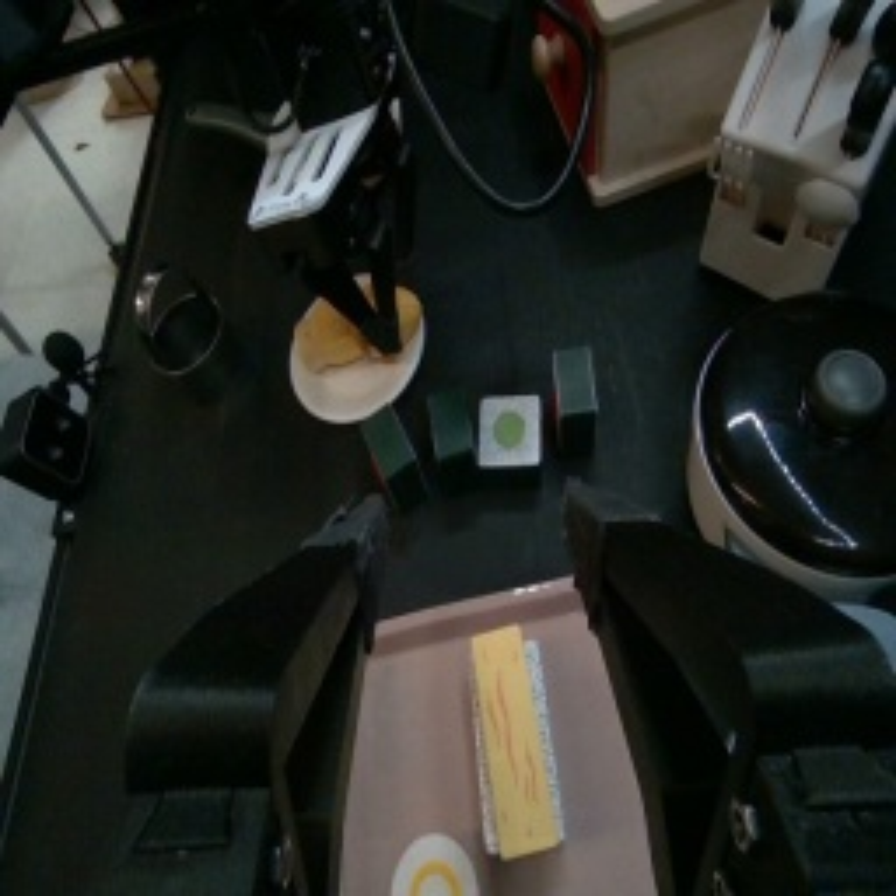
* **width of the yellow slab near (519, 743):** 3 cm.
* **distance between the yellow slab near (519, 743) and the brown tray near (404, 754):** 7 cm.
